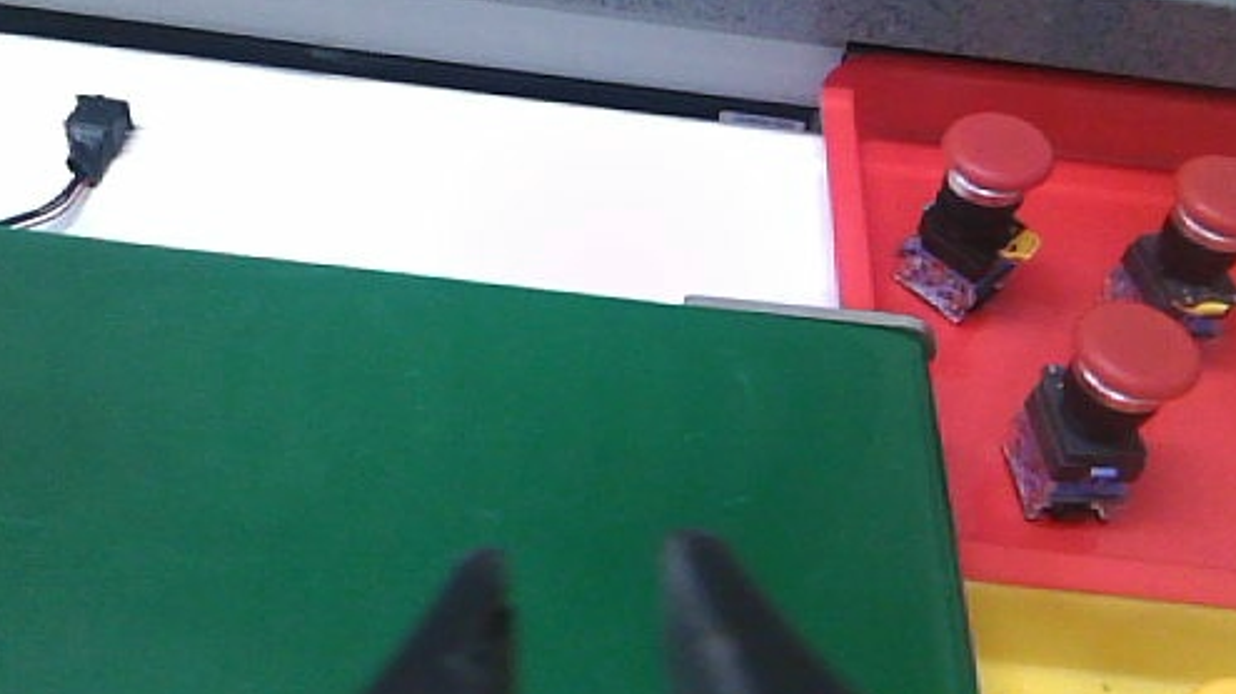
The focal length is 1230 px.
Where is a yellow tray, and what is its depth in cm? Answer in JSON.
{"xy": [1087, 677], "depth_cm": 38.2}
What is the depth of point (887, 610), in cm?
31.8
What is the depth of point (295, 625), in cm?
30.1
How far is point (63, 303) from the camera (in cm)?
35.8
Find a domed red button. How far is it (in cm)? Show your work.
Position in the image: (997, 153)
Edges: (945, 152), (1049, 152)
Size in pixels = 1049 - 945 = 104 px
True size: about 3.6 cm
Distance from the camera = focal length * true size / size in pixels = 1230 * 3.6 / 104 = 42.6 cm
